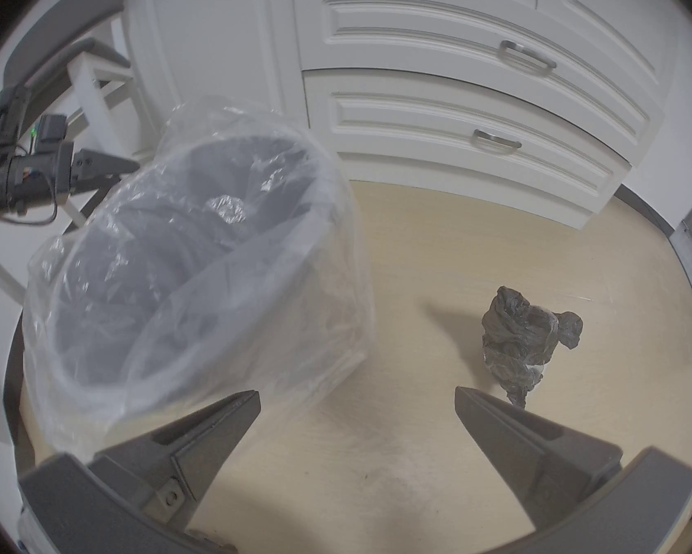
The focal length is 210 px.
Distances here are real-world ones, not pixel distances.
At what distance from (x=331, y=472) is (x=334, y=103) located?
23.87 inches

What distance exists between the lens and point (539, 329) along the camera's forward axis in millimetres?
149

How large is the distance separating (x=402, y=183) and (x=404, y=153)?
0.087m

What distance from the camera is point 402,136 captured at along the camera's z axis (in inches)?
15.39

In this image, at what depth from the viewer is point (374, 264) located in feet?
1.217

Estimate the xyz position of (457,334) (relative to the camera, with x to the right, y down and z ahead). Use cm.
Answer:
(17.0, 8.6, 29.3)

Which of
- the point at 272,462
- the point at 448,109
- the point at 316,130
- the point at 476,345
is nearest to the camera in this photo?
the point at 272,462

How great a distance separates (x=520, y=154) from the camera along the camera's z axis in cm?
33.7

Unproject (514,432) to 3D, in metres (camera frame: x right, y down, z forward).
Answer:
(0.054, 0.049, 0.046)

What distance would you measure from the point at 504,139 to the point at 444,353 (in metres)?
0.434

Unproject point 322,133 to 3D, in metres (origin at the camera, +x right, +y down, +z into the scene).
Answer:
(-0.054, -0.316, 0.417)

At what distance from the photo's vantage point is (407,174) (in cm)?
47.0

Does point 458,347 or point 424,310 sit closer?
point 458,347

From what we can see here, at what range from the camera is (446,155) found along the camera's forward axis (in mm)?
398

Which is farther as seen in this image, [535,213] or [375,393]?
[535,213]

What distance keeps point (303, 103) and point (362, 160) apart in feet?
0.602

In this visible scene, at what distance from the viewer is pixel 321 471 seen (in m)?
0.201

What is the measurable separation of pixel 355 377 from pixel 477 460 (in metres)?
0.206

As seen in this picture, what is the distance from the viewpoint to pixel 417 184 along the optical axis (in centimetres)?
48.7

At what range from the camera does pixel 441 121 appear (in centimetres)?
34.2

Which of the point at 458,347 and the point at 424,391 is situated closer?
the point at 424,391

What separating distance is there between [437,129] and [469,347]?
411 millimetres

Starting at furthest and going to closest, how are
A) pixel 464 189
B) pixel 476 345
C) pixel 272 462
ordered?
pixel 464 189, pixel 476 345, pixel 272 462
